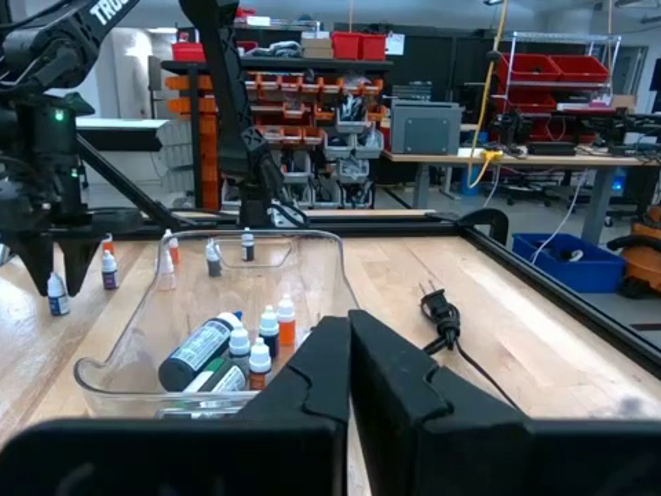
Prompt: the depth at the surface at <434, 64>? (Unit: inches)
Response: About 152.8 in

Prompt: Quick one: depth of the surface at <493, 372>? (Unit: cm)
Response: About 40.6 cm

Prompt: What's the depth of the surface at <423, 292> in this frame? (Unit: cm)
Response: About 56.4 cm

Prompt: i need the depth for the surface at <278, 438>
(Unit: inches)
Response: About 1.4 in

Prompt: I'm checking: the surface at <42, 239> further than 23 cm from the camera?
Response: Yes

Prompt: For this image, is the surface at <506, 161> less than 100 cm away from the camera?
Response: No

